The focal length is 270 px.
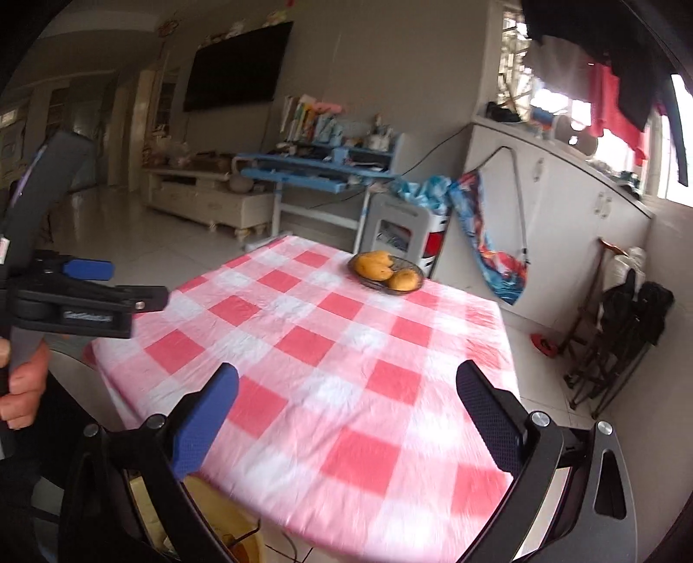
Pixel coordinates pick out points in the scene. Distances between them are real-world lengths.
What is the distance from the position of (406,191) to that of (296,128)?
0.805m

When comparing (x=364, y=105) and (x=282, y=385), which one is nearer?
(x=282, y=385)

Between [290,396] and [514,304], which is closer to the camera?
[290,396]

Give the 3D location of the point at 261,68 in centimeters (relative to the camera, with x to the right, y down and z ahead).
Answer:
(-63.7, -166.5, 140.0)

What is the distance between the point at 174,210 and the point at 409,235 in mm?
1893

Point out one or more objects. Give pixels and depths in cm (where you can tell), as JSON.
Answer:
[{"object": "mango dish", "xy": [385, 271], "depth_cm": 47.9}, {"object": "yellow basin", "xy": [221, 511]}]

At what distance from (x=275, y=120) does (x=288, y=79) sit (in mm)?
340

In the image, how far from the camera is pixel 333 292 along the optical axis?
43.3 centimetres

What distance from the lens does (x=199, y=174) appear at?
1.618 metres

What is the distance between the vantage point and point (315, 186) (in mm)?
1115

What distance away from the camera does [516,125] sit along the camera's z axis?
958 mm

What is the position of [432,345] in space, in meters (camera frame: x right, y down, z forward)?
(0.120, 0.077, 0.353)

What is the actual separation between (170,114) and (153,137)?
33.3cm

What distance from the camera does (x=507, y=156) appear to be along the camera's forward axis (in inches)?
38.86

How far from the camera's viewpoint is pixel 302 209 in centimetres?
159.3

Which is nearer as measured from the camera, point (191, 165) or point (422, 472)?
point (422, 472)

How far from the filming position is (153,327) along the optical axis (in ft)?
0.878

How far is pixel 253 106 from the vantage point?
1624 mm
